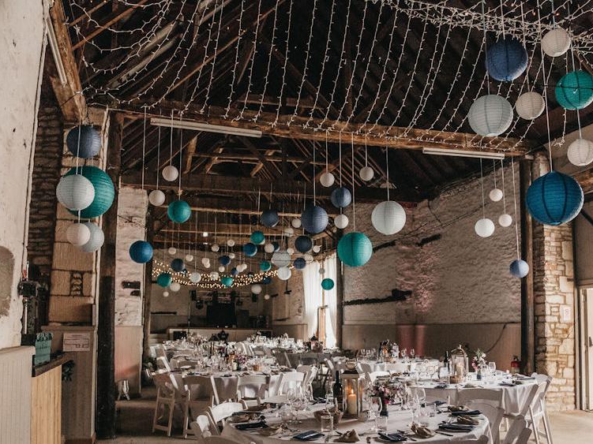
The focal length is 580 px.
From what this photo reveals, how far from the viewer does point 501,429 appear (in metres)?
6.83

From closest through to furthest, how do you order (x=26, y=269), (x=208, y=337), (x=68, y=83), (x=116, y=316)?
(x=26, y=269)
(x=68, y=83)
(x=116, y=316)
(x=208, y=337)

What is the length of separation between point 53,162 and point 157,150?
16.3ft

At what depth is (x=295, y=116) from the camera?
26.4 ft

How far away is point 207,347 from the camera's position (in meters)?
11.6

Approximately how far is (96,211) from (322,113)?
8184 mm

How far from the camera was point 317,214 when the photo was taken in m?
7.13

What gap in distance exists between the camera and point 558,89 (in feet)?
15.4

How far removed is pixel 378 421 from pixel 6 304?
2.32m

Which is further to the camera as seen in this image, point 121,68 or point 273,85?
point 273,85

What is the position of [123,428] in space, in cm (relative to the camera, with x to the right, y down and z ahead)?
(-216, 259, 731)

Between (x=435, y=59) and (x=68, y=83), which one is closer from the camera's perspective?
(x=68, y=83)

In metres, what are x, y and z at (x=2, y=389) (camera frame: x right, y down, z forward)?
(-1.50, 0.86, 2.98)

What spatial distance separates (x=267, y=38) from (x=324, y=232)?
7479mm

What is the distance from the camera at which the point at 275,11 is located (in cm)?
890

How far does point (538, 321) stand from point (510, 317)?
71 cm

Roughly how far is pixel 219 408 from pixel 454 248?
7767mm

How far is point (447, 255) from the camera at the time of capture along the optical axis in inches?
441

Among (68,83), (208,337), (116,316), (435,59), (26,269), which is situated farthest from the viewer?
(208,337)

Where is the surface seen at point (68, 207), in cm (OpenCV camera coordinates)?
(-167, -10, 429)

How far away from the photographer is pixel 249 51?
938 centimetres

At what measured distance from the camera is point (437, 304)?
11.4 metres

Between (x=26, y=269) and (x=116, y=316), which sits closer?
(x=26, y=269)
